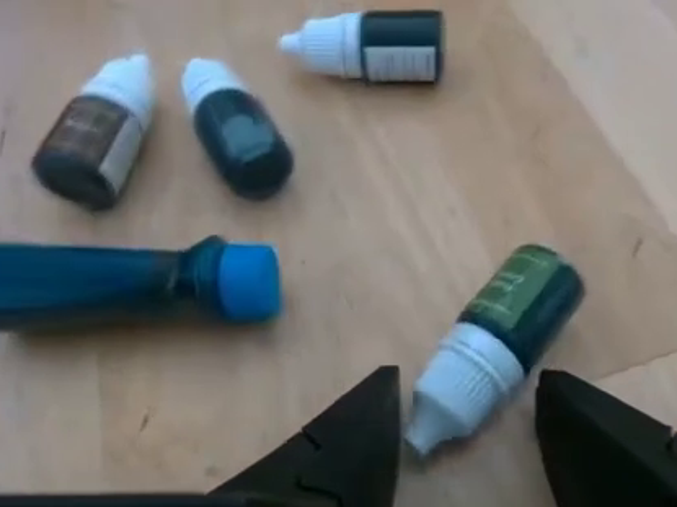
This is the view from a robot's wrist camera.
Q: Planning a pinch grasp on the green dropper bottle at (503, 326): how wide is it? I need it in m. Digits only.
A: 0.017
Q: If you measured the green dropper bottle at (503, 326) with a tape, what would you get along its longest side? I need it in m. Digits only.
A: 0.049
